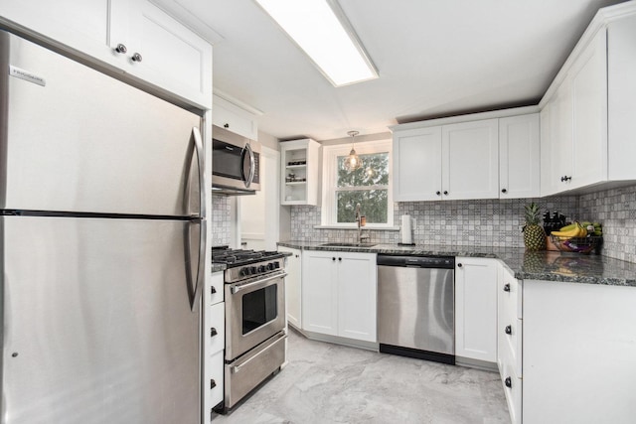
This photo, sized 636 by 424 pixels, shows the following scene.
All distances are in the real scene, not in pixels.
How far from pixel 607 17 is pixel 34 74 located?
2366 mm

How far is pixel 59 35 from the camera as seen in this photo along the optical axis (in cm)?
112

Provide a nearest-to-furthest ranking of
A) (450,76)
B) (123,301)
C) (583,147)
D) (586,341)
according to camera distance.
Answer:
1. (123,301)
2. (586,341)
3. (583,147)
4. (450,76)

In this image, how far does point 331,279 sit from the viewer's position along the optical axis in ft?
10.5

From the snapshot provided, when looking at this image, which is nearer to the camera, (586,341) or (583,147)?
(586,341)

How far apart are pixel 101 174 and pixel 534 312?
6.63ft

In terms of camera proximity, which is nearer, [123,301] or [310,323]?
[123,301]

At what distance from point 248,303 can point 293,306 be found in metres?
1.37

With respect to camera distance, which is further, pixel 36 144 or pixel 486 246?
pixel 486 246

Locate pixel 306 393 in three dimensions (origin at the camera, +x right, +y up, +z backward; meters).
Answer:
(-0.08, -1.29, -2.27)

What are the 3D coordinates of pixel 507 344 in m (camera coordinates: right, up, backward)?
(1.16, -0.81, -1.96)

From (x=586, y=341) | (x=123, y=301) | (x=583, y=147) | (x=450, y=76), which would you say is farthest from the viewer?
(x=450, y=76)

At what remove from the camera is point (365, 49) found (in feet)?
6.40

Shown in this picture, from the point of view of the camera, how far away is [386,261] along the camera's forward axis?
2.96 m

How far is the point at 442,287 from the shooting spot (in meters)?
2.74

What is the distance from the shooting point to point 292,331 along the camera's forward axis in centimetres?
361

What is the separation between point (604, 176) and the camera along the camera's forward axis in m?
1.56

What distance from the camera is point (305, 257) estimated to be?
131 inches

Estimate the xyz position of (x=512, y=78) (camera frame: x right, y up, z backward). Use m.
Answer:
(1.45, 0.99, -2.38)

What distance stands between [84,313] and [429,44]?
2.18m

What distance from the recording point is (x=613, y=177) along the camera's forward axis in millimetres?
1546

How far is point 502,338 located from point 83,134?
2.72 m

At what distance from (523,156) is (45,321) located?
334cm
